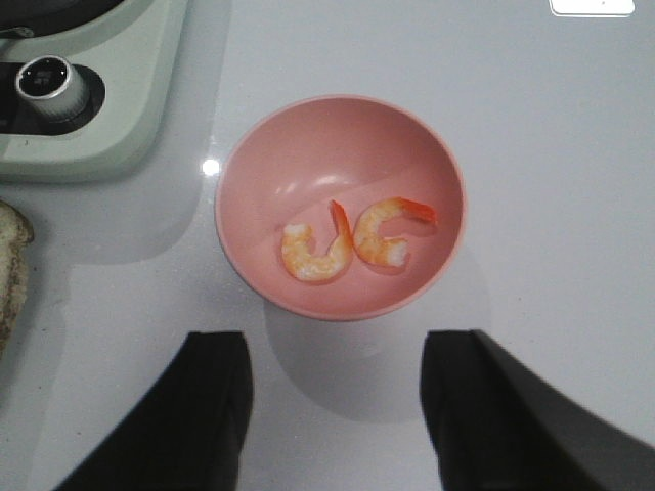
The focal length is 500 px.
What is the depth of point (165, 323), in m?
0.310
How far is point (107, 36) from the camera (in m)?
0.323
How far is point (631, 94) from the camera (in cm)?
36.7
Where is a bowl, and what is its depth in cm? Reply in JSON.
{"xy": [355, 150], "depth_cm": 32.4}
